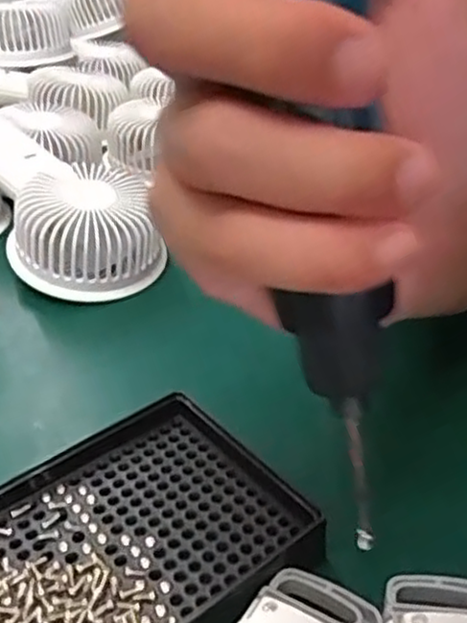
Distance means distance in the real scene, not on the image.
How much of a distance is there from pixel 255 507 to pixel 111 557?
0.180 ft

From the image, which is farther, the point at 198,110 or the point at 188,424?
the point at 188,424

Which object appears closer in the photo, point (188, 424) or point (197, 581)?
point (197, 581)

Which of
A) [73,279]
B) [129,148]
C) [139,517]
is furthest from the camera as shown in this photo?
[129,148]

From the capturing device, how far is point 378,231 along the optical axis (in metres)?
0.15

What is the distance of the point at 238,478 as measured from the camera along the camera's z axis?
0.27 m

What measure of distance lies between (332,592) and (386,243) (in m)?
0.14

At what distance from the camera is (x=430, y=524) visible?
0.31 metres

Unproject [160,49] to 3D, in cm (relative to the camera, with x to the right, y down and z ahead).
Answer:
(-1.4, -5.1, 13.8)

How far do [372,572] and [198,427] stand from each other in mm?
98

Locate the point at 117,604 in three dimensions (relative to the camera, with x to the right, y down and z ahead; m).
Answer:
(-0.038, 0.095, 0.227)

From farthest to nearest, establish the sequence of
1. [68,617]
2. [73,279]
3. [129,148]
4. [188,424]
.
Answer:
[129,148], [73,279], [188,424], [68,617]

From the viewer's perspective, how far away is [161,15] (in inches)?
5.36

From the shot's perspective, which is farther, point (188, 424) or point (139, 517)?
point (188, 424)

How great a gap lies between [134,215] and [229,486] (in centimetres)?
18.2

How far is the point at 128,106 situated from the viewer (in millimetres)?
536

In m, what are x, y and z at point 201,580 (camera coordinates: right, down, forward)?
(-0.011, 0.091, 0.236)

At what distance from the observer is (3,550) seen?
246mm

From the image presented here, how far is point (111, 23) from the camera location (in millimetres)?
670

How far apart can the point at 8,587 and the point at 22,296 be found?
0.20 meters

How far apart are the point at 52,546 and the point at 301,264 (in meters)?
0.16

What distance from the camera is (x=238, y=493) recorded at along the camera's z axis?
26.6 centimetres

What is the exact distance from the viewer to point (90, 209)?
390mm
